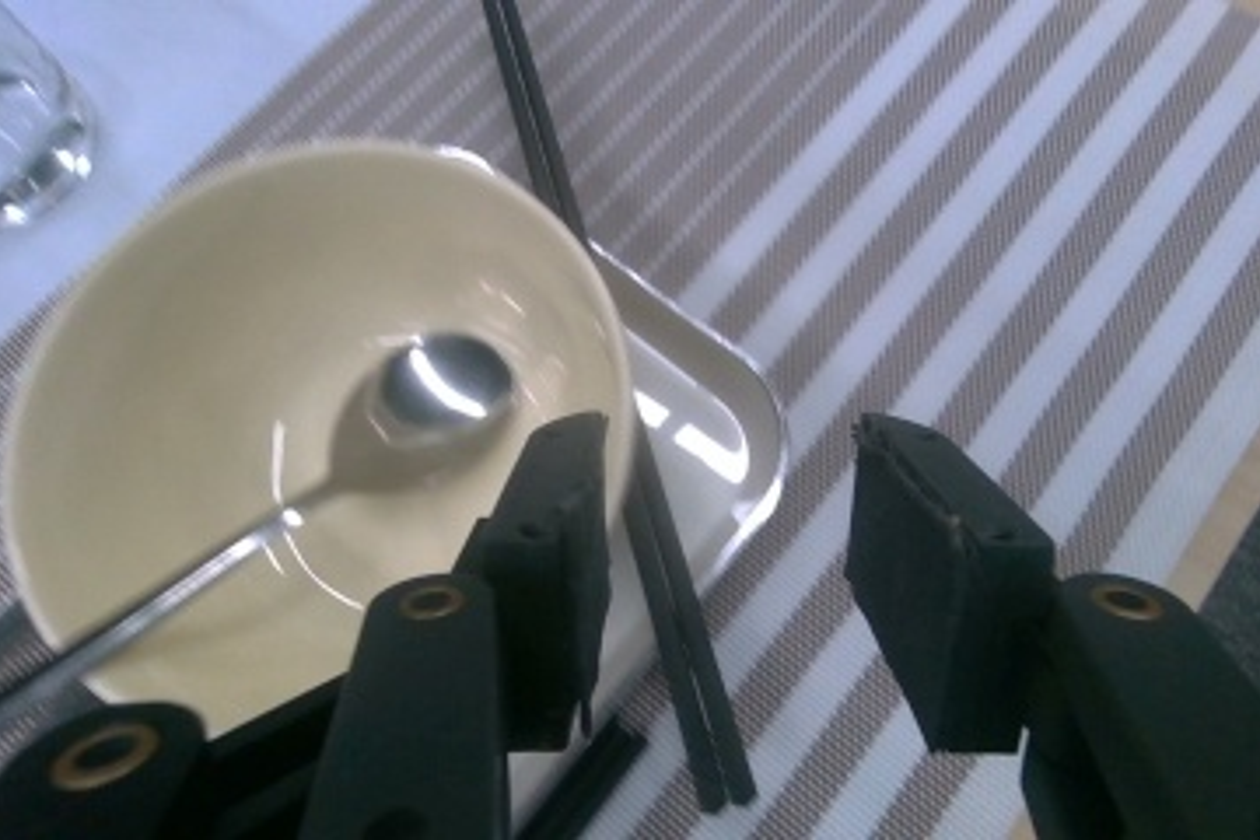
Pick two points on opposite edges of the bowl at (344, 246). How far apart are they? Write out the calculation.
Actual span: about 12.0 cm
Opposite edges: (16, 569), (584, 249)
Span in pixels = sqrt((584 - 16)^2 + (569 - 249)^2) = 652 px
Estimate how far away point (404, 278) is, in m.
0.188
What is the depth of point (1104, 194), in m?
0.229
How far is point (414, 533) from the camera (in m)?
0.193
